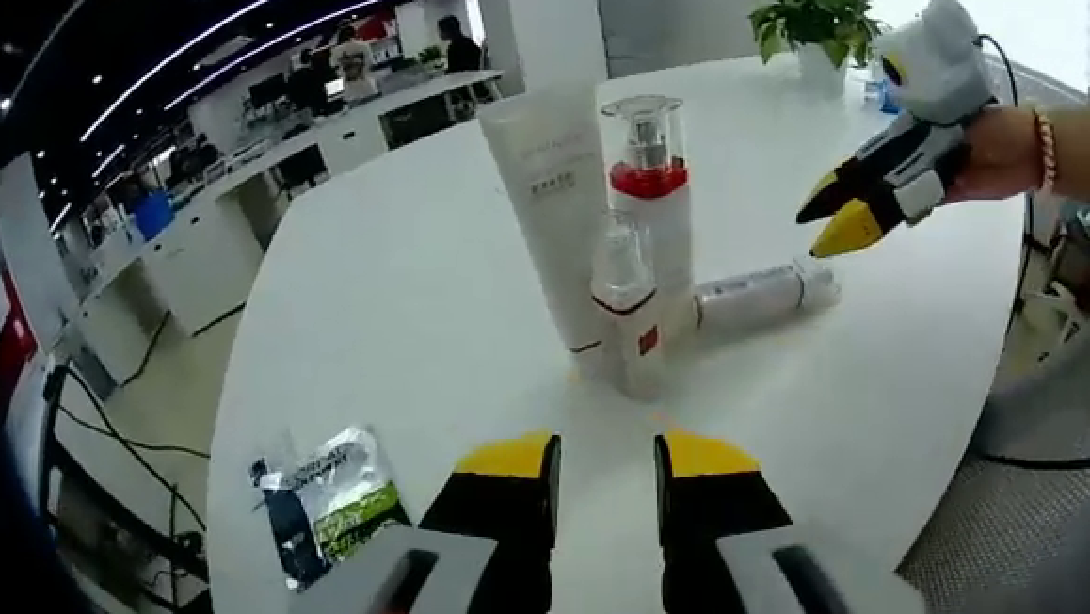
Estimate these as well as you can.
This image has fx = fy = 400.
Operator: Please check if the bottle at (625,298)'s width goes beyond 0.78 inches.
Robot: yes
